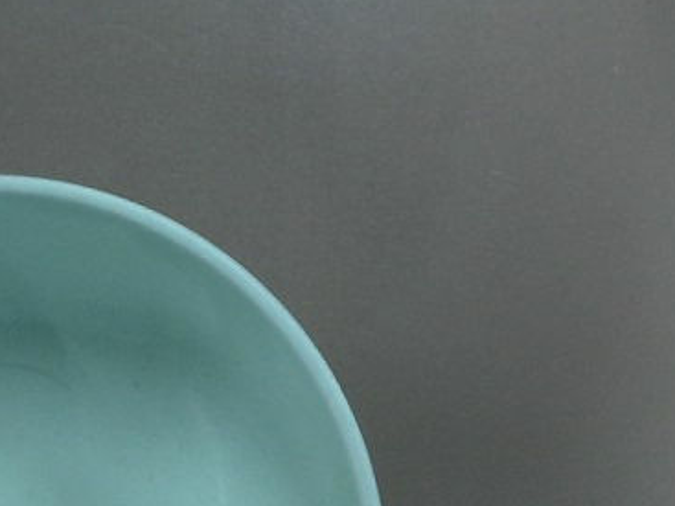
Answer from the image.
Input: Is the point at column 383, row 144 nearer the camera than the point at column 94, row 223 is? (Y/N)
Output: N
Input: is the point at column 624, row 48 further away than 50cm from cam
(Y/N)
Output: N
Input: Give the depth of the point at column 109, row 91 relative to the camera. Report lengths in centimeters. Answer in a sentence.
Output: It's 19.8cm away.
